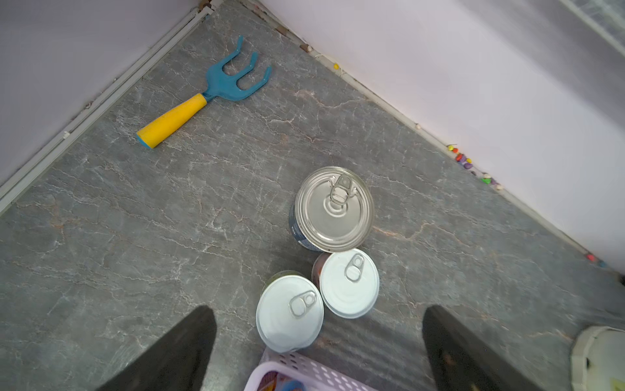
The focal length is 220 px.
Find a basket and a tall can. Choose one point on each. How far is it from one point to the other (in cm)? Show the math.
Basket: at (320, 378), depth: about 23.0 cm
Tall can: at (330, 216), depth: about 22.9 cm
Difference in the image plane: about 15.9 cm
Depth difference = 23.0 - 22.9 = 0.1 cm
Straight-line distance = sqrt(difference in the image plane^2 + depth difference^2) = sqrt(15.9^2 + 0.1^2) = 15.9 cm
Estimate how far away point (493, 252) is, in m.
0.385
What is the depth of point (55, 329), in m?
0.252
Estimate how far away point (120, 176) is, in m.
0.297
